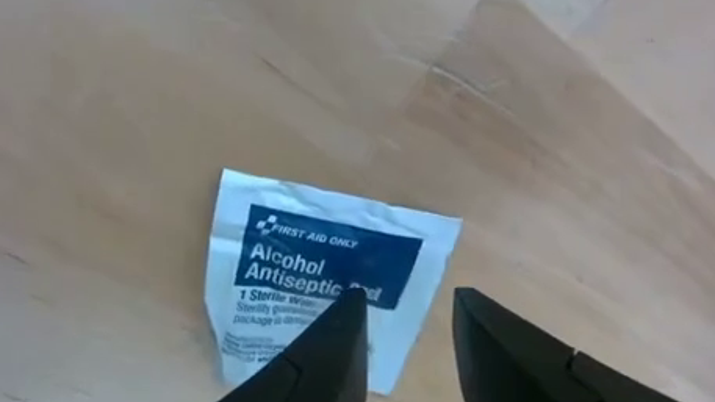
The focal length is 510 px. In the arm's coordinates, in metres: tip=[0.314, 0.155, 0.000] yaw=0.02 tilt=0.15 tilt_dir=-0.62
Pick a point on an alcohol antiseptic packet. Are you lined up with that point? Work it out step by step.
Alcohol antiseptic packet: pixel (298, 263)
Where the gripper would land: (409, 276)
Offset right in the picture ≈ -0.027 m
Offset up in the picture ≈ 0.007 m
Picture right, in the arm's axes = (cos(yaw), sin(yaw)) = (cos(0.02), sin(0.02)) = (1.000, 0.020)
Picture up, in the arm's axes = (-sin(yaw), cos(yaw)) = (-0.020, 1.000)
Move = offset right * picture right + offset up * picture up = -0.027 * (1.000, 0.020) + 0.007 * (-0.020, 1.000) = (-0.027, 0.006) m
New position = tip + move = (0.314, 0.155) + (-0.027, 0.006) = (0.287, 0.161) m
Length of the move = sqrt((-0.027)^2 + 0.006^2) = 0.028 m
Lined up (within 0.02 m)? 0.028 >= 0.02, so no
